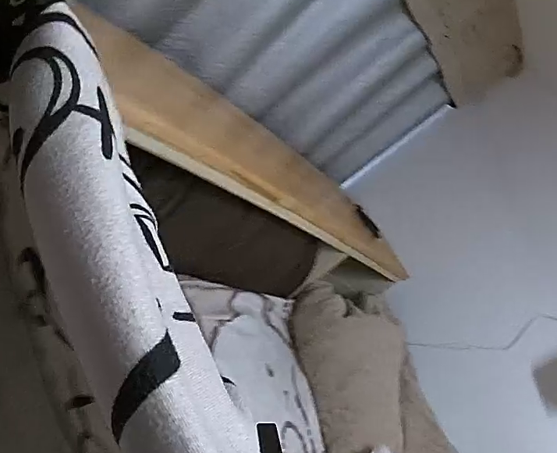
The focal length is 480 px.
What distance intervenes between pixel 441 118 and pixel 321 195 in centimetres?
57.8

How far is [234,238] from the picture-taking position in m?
0.73

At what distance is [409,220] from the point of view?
1254 mm

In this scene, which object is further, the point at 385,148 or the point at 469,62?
the point at 385,148

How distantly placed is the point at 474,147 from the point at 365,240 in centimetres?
48.0

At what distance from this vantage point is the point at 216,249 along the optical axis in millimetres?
726

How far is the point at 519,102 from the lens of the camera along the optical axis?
117.3 cm

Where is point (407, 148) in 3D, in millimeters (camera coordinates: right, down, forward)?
(361, -225, 1308)

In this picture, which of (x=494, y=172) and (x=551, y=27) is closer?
(x=551, y=27)

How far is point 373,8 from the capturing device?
0.87 m

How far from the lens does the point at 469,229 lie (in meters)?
1.17

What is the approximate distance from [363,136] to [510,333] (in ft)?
1.98

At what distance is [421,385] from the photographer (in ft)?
3.66

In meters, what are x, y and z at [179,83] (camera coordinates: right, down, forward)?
(-0.134, -0.205, 0.649)

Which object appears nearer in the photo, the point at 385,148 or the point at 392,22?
the point at 392,22

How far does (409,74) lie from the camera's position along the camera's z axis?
1075 mm

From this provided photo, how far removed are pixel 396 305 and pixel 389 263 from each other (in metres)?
0.16
